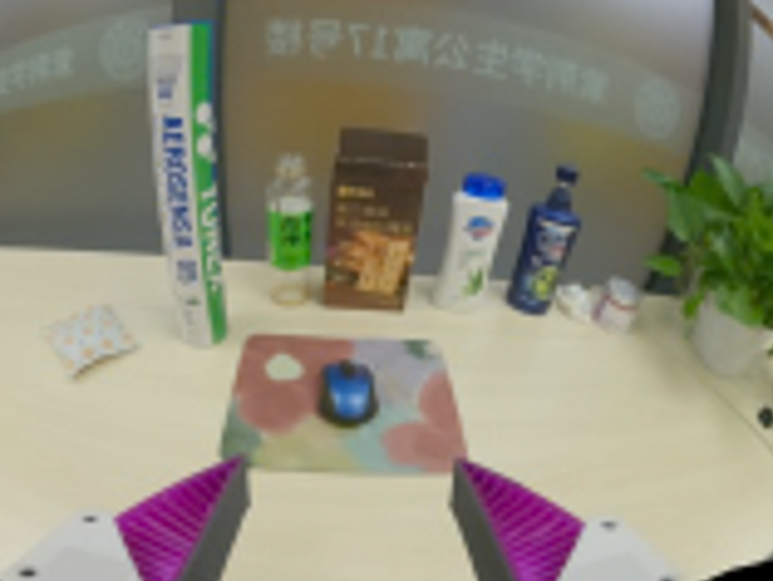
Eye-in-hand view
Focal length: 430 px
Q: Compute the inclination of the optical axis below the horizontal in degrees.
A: 33 deg
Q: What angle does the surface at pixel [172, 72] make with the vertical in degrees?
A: 3 deg
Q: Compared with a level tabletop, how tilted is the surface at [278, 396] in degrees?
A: 2 deg
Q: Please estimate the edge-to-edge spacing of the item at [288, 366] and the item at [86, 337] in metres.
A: 0.18 m
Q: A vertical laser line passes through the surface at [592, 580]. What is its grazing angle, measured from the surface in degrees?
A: 55 deg
